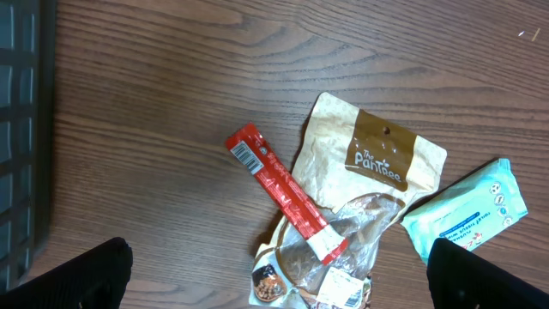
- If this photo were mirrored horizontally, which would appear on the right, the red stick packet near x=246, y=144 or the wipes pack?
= the red stick packet
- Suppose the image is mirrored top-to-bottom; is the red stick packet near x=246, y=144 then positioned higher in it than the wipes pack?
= no
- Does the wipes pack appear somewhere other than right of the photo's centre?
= no
